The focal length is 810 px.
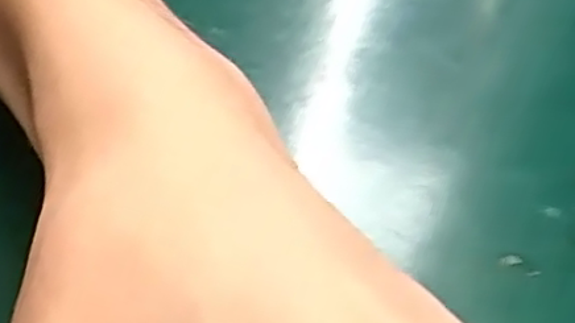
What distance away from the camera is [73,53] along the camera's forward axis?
159 mm

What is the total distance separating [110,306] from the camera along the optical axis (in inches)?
4.57

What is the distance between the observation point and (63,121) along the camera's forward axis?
149mm

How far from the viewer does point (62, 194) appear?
5.37 inches

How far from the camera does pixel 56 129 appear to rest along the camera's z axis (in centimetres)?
14.9

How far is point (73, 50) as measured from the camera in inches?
6.26
